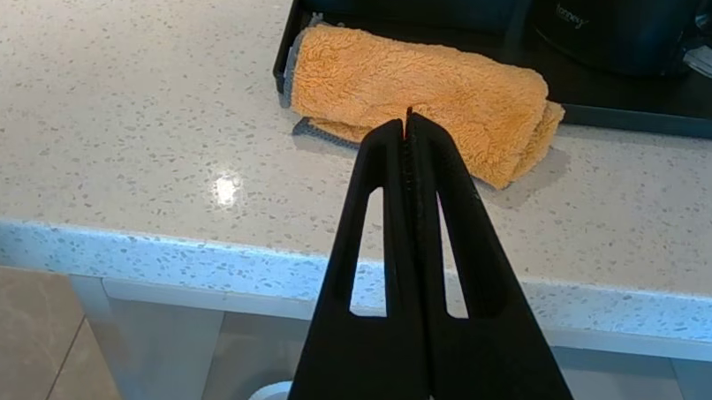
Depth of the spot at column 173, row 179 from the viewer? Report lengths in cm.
approximately 30.7 cm

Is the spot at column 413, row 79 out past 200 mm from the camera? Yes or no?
yes

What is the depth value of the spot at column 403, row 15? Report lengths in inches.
approximately 16.8 in

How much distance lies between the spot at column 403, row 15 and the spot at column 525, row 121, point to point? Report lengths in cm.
approximately 16.2 cm

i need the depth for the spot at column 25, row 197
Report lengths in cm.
approximately 29.0 cm

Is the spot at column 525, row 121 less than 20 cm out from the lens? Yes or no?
no

